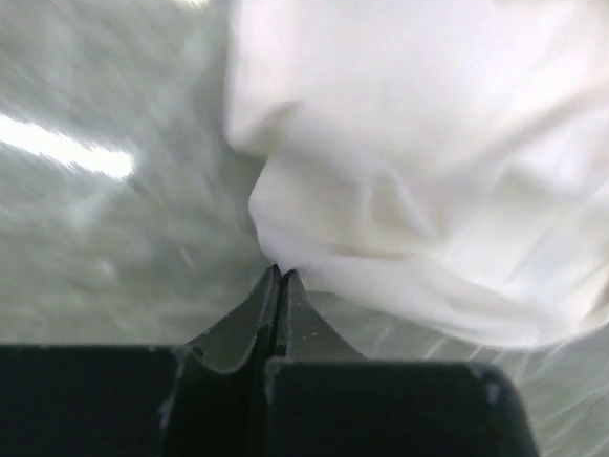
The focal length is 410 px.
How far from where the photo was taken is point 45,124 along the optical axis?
158mm

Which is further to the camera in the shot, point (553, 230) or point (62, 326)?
point (553, 230)

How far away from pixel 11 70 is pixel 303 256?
0.446ft

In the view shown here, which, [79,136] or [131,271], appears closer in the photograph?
[79,136]

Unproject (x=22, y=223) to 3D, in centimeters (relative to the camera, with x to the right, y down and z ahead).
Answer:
(-11.8, -0.2, 16.9)

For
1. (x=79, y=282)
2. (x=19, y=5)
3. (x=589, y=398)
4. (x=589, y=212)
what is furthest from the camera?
(x=589, y=398)

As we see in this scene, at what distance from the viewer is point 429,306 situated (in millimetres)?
222

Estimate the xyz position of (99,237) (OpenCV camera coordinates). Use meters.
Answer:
(-0.091, 0.004, 0.179)

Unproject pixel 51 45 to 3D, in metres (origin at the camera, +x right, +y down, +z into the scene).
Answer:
(-0.094, -0.068, 0.150)

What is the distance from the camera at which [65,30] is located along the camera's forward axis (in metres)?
0.15

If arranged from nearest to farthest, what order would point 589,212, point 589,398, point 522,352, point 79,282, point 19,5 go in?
point 19,5 → point 79,282 → point 589,212 → point 522,352 → point 589,398

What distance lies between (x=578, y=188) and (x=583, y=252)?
4.6cm

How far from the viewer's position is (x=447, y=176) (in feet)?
0.65

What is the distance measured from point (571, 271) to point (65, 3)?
284 mm

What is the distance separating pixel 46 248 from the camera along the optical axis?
175 millimetres

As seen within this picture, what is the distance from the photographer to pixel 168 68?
0.534ft

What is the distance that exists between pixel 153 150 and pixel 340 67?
0.09 metres

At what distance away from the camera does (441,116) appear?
0.621 ft

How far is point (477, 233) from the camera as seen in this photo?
8.49 inches

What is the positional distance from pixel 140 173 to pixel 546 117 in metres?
0.19

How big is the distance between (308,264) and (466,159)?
91mm

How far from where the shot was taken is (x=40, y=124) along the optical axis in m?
0.16

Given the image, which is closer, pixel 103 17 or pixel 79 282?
pixel 103 17
